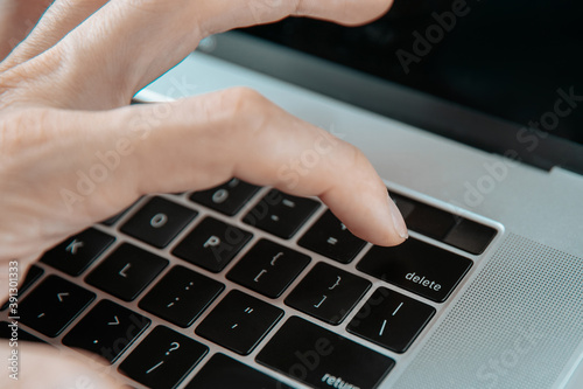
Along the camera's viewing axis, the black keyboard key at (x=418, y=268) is 0.273 metres out.
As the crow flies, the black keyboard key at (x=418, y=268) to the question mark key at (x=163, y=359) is 0.070 metres.
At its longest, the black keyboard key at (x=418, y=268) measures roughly 0.027 metres.
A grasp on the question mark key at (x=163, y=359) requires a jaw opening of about 0.015 metres.
